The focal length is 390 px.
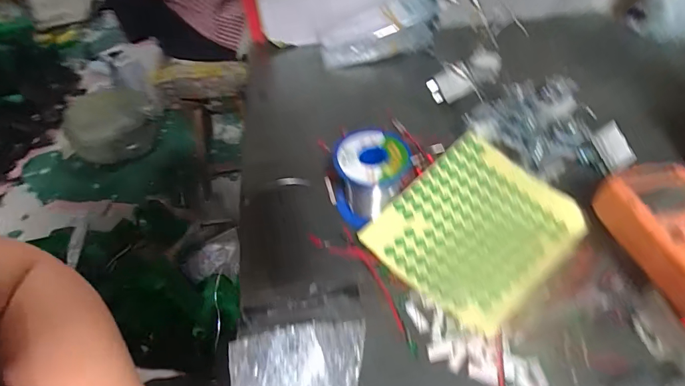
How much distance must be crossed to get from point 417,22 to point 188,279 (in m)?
0.773

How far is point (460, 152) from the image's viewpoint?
36.9 cm

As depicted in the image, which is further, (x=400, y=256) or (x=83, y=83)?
(x=83, y=83)

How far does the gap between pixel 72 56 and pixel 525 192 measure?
280.2 cm

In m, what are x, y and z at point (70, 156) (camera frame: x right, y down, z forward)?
(-1.185, -0.158, 1.710)

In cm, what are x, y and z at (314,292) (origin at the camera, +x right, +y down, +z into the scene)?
(-2.2, 8.0, 31.5)

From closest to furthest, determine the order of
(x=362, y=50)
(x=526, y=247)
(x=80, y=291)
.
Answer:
1. (x=80, y=291)
2. (x=526, y=247)
3. (x=362, y=50)

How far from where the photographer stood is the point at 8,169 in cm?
165.0

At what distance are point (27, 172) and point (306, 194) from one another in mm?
1834

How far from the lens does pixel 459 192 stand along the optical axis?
0.358m

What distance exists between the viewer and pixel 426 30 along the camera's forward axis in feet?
1.757

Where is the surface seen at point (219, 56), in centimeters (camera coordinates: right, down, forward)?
(-33.8, -37.3, 107.4)

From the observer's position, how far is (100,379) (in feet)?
0.804

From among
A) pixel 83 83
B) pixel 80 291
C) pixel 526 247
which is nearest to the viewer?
pixel 80 291

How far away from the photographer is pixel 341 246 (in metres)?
0.342

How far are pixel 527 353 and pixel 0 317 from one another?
1.134ft

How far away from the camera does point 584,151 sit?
397 mm

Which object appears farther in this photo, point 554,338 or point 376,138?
point 376,138

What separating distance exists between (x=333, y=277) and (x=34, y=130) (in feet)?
6.556

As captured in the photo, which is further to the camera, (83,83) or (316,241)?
(83,83)

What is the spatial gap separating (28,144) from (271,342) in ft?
6.500

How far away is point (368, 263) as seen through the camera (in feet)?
1.086

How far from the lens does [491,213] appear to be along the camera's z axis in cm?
34.7
